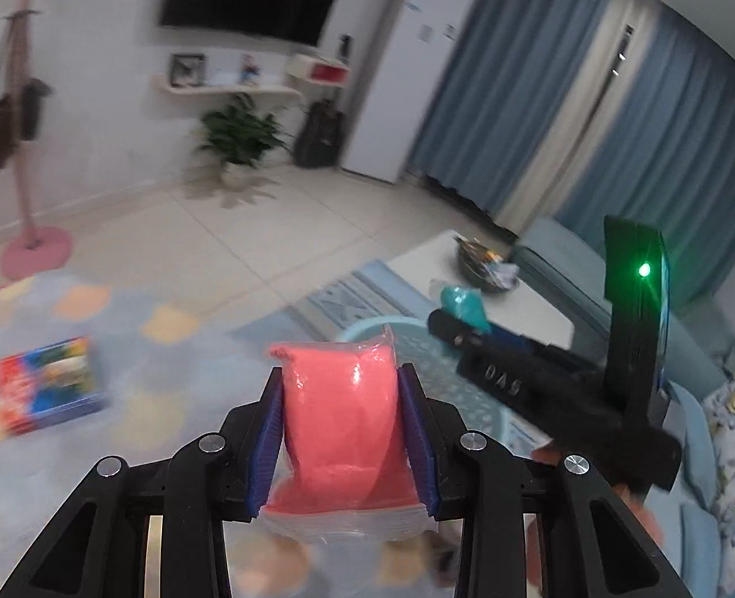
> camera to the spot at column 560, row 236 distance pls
I'd say 78.4 in.
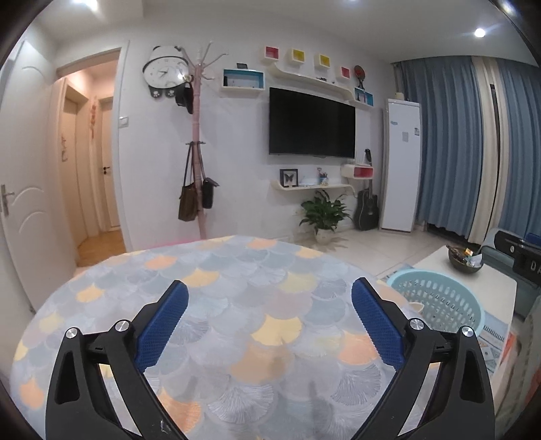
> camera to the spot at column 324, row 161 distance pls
I'd say 80.5 in.
